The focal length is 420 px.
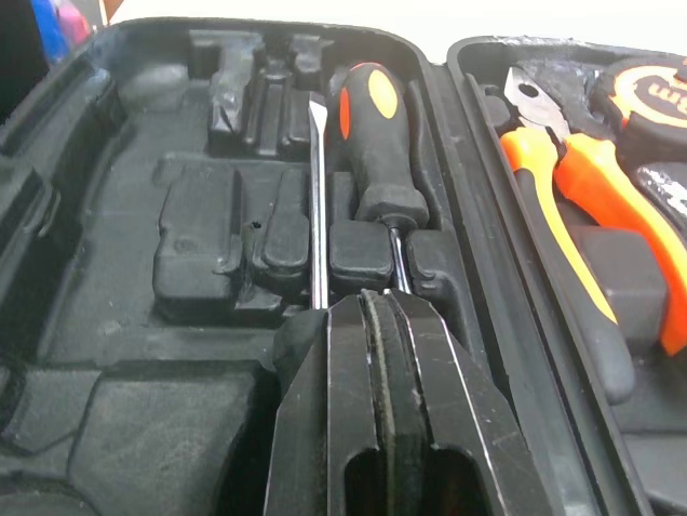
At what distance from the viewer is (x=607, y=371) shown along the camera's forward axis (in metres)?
0.106

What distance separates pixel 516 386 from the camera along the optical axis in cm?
9.8

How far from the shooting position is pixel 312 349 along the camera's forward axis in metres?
0.079

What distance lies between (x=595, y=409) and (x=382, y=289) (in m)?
0.060

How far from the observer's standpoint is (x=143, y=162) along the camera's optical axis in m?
0.159

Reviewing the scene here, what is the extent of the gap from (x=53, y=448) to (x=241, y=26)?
0.179m

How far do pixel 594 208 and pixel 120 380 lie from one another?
0.163m

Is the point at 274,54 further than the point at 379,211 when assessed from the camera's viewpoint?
Yes

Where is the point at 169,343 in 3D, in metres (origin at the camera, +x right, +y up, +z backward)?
(-0.048, -0.023, -0.116)

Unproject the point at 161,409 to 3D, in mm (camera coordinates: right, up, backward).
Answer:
(-40, -33, -91)

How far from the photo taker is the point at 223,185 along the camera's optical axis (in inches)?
5.42

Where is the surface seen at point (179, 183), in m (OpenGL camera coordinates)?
(-0.052, 0.024, -0.135)

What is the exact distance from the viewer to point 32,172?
0.405 ft

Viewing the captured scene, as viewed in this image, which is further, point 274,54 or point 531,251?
point 274,54

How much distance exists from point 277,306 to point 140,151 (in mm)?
90

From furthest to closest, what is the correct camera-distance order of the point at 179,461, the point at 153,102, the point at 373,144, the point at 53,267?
the point at 153,102
the point at 373,144
the point at 53,267
the point at 179,461

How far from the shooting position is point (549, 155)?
0.155 metres

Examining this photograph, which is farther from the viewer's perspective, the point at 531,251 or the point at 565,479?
the point at 531,251

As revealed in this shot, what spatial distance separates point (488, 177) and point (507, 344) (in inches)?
2.37

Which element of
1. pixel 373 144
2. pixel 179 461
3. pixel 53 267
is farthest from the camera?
pixel 373 144

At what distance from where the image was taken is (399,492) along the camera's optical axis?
0.057 meters

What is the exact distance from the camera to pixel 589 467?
0.293 feet

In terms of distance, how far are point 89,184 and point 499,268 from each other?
13.9 centimetres
